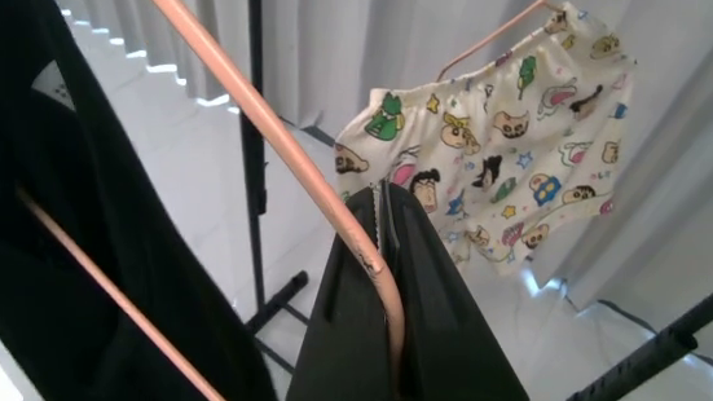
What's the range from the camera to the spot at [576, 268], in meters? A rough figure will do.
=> 1.3
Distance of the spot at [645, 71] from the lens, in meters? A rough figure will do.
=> 0.9
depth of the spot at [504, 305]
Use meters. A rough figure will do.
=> 1.4
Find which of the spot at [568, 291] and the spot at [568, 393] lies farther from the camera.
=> spot at [568, 291]
